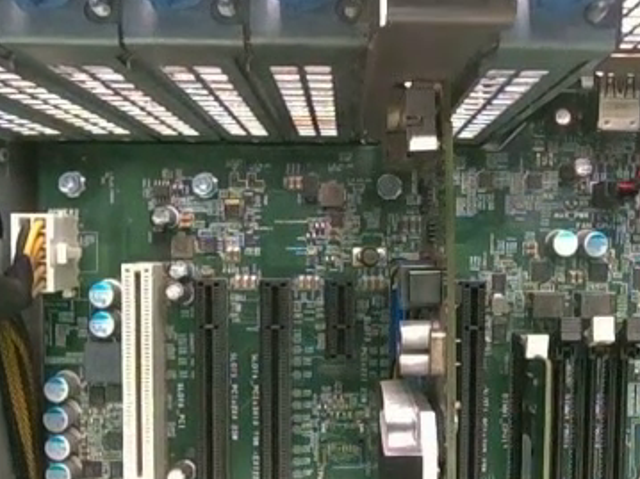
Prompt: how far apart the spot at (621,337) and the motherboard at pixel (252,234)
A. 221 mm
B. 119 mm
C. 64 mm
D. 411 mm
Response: B.

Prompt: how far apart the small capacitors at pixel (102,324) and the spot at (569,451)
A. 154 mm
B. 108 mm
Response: A.

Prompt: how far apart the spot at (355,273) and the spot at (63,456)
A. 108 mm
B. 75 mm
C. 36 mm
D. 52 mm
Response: A.

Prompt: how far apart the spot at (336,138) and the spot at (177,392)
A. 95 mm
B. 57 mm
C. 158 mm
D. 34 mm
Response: A.

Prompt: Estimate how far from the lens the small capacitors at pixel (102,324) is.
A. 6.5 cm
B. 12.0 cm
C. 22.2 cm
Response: C.

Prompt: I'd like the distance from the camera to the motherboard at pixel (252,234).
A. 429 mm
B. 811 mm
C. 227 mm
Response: C.

